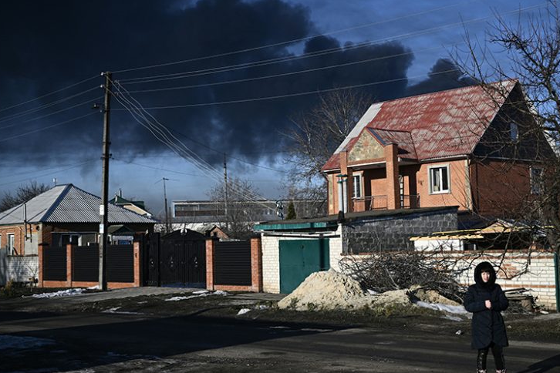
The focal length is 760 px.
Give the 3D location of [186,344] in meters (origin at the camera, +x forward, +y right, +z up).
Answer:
(15.79, -1.92, -3.25)

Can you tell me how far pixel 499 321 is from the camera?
988 centimetres

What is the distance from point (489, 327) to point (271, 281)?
66.5 feet

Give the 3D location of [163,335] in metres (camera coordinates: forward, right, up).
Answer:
(17.59, -2.66, -3.42)

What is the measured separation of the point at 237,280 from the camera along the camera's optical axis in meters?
31.1

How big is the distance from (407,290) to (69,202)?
38506mm

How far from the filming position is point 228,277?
31.5 metres

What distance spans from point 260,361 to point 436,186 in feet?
97.1

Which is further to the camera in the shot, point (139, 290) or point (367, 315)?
point (139, 290)

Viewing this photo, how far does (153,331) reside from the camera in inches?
733

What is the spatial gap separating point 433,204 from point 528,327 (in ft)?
78.2

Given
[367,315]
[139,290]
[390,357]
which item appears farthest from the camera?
[139,290]

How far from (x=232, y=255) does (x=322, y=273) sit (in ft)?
27.7

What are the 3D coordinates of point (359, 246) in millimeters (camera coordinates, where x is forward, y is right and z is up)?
(27196, 2873, -2177)

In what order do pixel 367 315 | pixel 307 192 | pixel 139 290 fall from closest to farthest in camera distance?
pixel 367 315 → pixel 139 290 → pixel 307 192

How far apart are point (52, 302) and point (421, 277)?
15588mm

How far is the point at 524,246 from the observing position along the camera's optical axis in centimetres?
2215

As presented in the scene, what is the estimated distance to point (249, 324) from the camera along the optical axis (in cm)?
1997

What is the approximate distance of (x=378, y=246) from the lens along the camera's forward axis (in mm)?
27183

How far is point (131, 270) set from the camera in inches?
1456

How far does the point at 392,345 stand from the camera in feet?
48.0

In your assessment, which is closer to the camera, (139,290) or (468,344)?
(468,344)

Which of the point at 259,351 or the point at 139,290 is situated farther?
the point at 139,290
